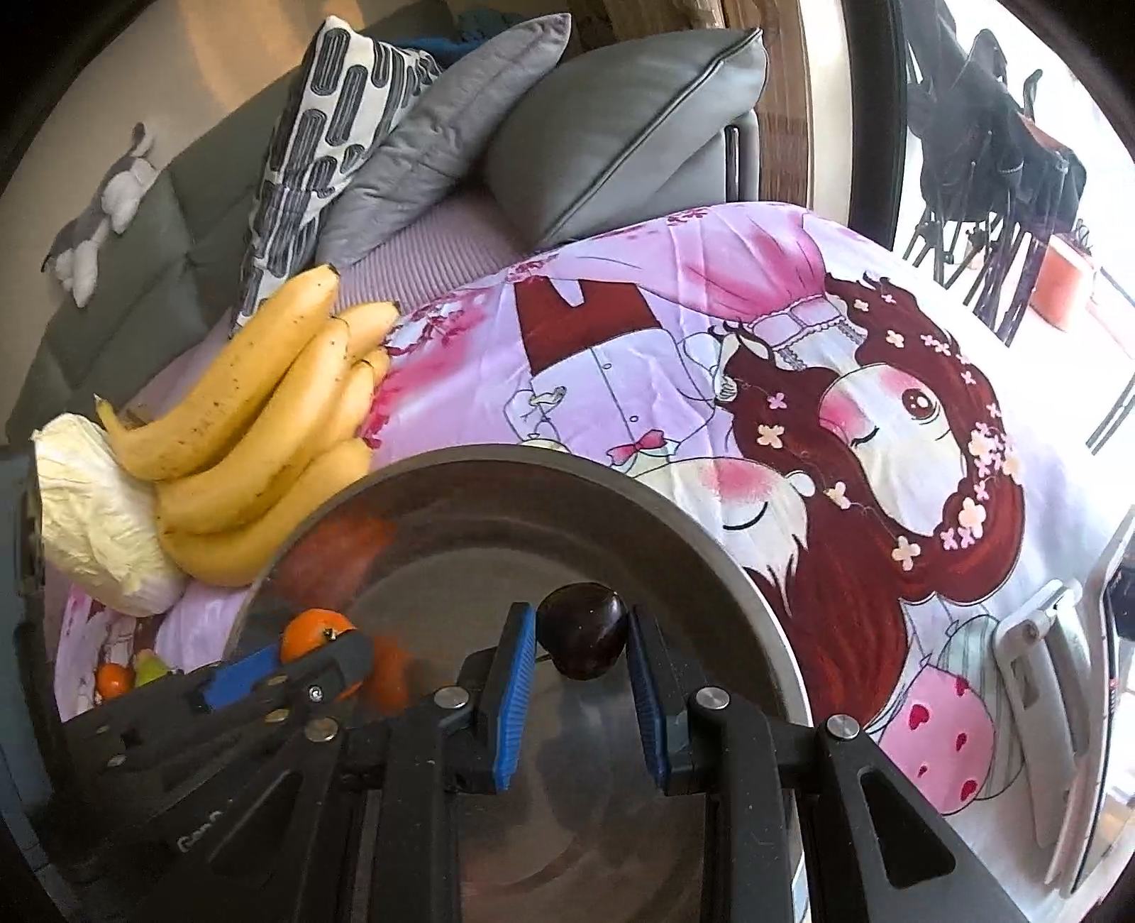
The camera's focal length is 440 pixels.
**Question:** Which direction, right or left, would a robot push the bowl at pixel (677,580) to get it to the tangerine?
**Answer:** Left

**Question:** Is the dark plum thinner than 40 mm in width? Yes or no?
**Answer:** Yes

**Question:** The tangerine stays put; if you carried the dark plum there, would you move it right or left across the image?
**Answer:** Left

